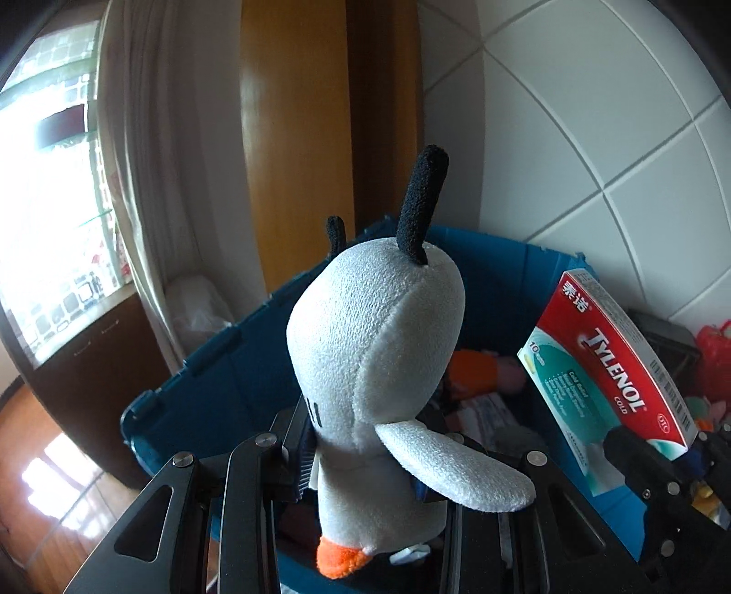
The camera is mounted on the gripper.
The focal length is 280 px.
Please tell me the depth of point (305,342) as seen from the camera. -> 79 mm
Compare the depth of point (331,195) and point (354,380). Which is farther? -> Point (331,195)
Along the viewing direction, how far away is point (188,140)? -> 854 mm
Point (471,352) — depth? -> 525 mm
